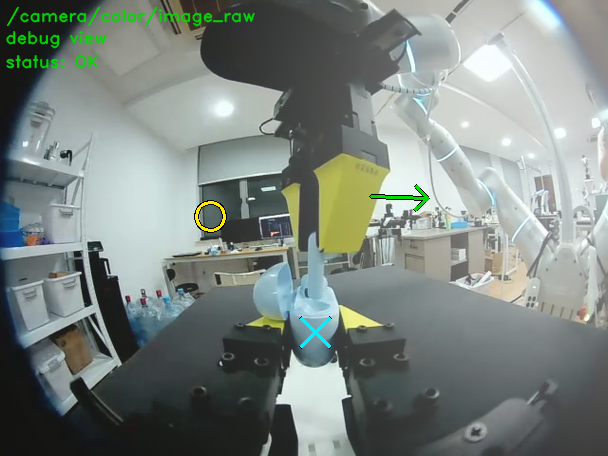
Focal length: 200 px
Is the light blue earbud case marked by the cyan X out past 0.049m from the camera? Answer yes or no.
Yes
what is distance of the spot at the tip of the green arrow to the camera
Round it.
Its depth is about 3.0m.
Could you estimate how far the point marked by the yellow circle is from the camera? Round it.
The camera is 3.0m from the point marked by the yellow circle.
